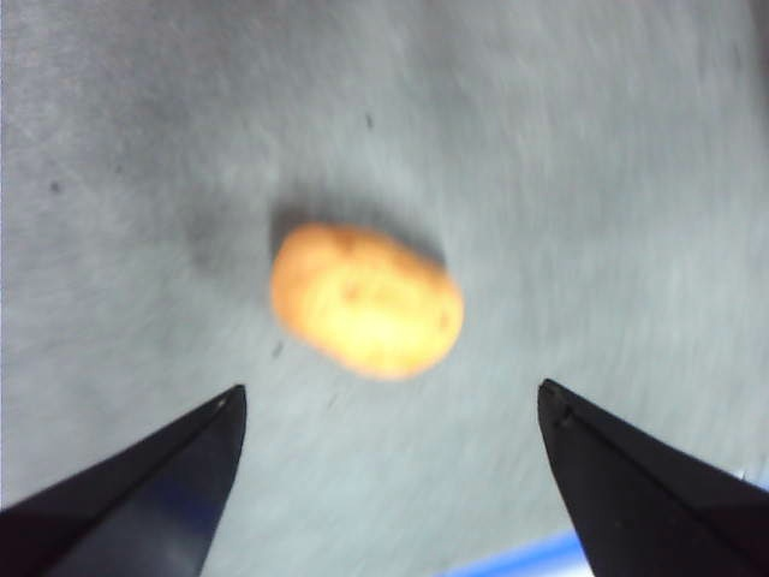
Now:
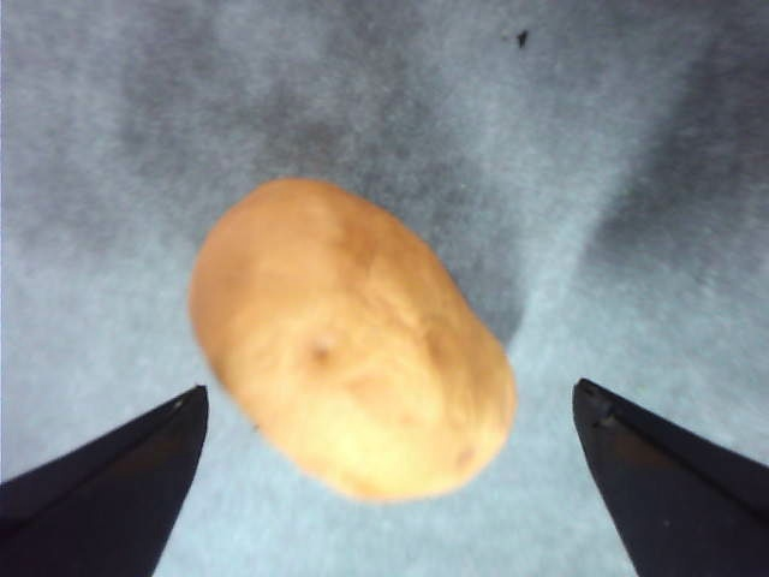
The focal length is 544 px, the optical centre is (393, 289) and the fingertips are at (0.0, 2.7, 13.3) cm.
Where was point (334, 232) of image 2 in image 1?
[332, 238]
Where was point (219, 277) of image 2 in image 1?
[286, 286]
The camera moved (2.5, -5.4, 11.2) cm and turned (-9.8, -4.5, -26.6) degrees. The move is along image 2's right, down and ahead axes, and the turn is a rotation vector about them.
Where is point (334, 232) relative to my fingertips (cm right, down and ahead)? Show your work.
Match in image 1: (332, 238)
Lens distortion: small
Corrected for the turn = (332, 238) rotated by (9.8, 4.5, 26.6) degrees = (424, 132)
Disparity in y = 132 - 232 = -100 px
Pixels from centre = 132 - 289 = -157 px
Depth = (focal length * move down - pixels from centre * move ahead) / disparity = (544 * (-5.4) - (-157) * 11.2) / (-100) = (-2937.6 - (-1758.4)) / (-100) = -1179.2 / (-100) = 11.8 cm
Right of the camera = (x - centre x) * depth / focal length = (334 - 393) * 11.8 / 544 = -1.3 cm
Down from the camera = (y - centre y) * depth / focal length = (232 - 289) * 11.8 / 544 = -1.2 cm
Offset = (right, down, depth) - fingertips = (-1.3, -1.2, 11.8) - (0.0, 2.7, 13.3) = (-1.3, -3.9, -1.5) cm
Between the fingers? no
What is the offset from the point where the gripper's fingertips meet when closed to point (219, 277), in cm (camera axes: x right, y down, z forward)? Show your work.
Match in image 1: (286, 286)
Lens distortion: small
Corrected for the turn = (286, 286) rotated by (9.8, 4.5, 26.6) degrees = (361, 157)
Disparity in x = 361 - 219 = 142 px
Pixels from centre = 361 - 393 = -32 px
Depth = (focal length * move right - pixels from centre * move ahead) / disparity = (544 * 2.5 - (-32) * 11.2) / 142 = (1360 - (-358.4)) / 142 = 1718.4 / 142 = 12.1 cm
Right of the camera = (x - centre x) * depth / focal length = (219 - 393) * 12.1 / 544 = -3.9 cm
Down from the camera = (y - centre y) * depth / focal length = (277 - 289) * 12.1 / 544 = -0.3 cm
Offset = (right, down, depth) - fingertips = (-3.9, -0.3, 12.1) - (0.0, 2.7, 13.3) = (-3.9, -3.0, -1.2) cm
Between the fingers? no
